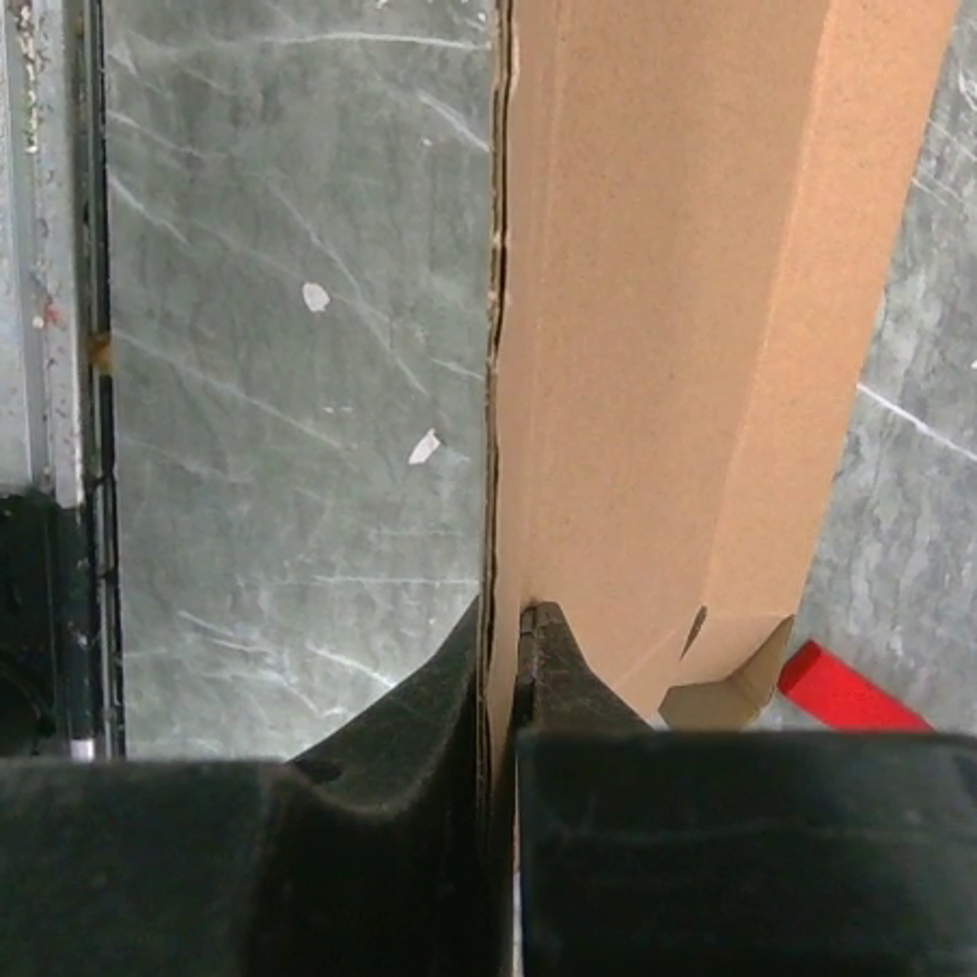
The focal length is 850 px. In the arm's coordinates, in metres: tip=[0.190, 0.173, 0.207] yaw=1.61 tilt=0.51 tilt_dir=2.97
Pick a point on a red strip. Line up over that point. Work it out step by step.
Red strip: pixel (850, 691)
Spot straight below the gripper: (487, 362)
Error right in the image ≈ 0.167 m
Error up in the image ≈ -0.158 m
Image right, in the arm's axes = (cos(yaw), sin(yaw)) = (cos(1.61), sin(1.61)) = (-0.039, 0.999)
Image up, in the arm's axes = (-sin(yaw), cos(yaw)) = (-0.999, -0.039)
Move = error right × image right + error up × image up = 0.167 × (-0.039, 0.999) + (-0.158) × (-0.999, -0.039) = (0.151, 0.173) m
Goal = tip + move = (0.190, 0.173) + (0.151, 0.173) = (0.341, 0.346) m
Length of the move = √(0.151² + 0.173²) = 0.230 m
Already lined up (within 0.02 m)? 0.230 ≥ 0.02, so no
